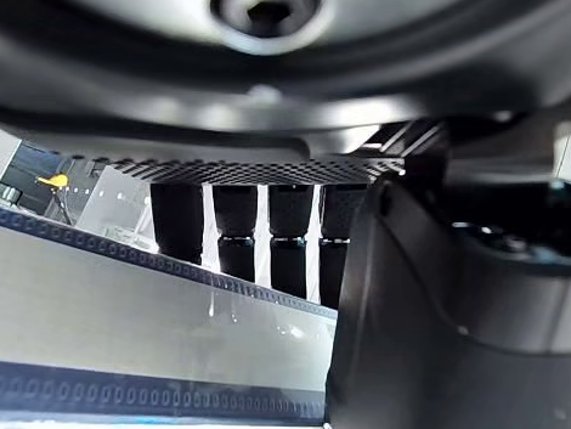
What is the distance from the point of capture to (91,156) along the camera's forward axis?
6.1cm

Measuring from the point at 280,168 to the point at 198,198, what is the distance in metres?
0.06

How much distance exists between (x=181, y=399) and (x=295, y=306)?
4.3cm

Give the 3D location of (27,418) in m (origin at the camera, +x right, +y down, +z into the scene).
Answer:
(-0.039, 0.030, 0.050)

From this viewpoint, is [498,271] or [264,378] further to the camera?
[264,378]

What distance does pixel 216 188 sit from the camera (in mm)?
134

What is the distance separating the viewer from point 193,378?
0.07 metres

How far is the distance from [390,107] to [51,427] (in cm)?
7.1

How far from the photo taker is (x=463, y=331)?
47 mm

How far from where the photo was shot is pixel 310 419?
80 mm

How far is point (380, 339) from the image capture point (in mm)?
59

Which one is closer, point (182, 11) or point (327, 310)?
point (182, 11)

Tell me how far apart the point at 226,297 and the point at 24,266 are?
4.2 cm

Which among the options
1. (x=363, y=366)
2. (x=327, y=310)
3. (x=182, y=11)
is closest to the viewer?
(x=182, y=11)

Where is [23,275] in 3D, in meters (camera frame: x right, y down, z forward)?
(-0.046, 0.011, 0.060)

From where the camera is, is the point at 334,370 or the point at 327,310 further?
the point at 327,310

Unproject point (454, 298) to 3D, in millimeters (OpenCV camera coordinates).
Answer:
(22, 11, 47)

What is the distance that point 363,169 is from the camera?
80 mm

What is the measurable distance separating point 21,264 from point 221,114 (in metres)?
0.04

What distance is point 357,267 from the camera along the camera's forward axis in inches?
2.59

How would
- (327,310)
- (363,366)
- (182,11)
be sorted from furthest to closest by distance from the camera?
(327,310), (363,366), (182,11)

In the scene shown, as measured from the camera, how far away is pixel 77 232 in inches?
2.75
